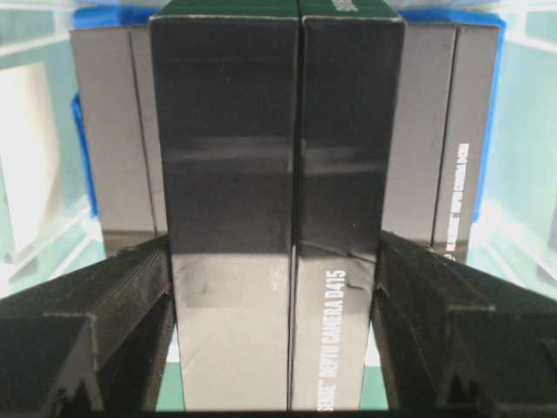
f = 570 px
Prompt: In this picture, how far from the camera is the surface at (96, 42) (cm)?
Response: About 27.9 centimetres from the camera.

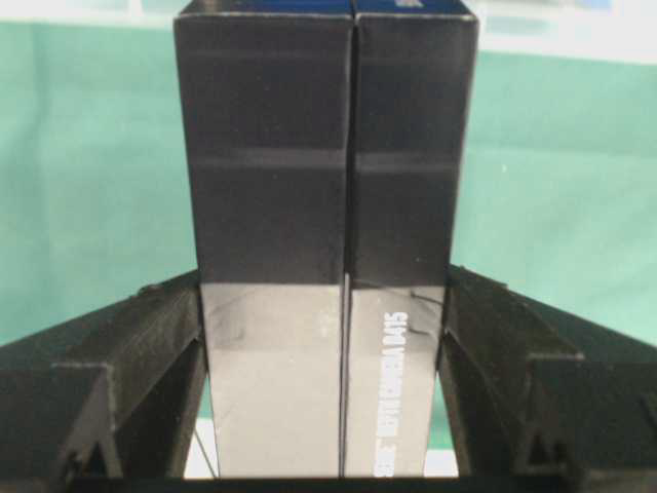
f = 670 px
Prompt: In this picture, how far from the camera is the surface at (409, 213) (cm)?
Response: About 13.2 centimetres from the camera.

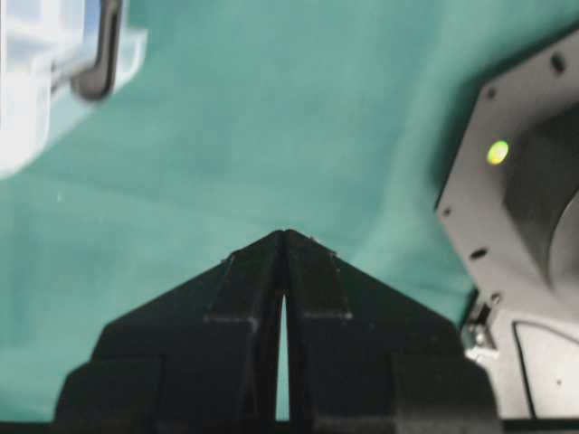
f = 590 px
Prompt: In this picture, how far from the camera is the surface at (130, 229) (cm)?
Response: About 43.4 centimetres from the camera.

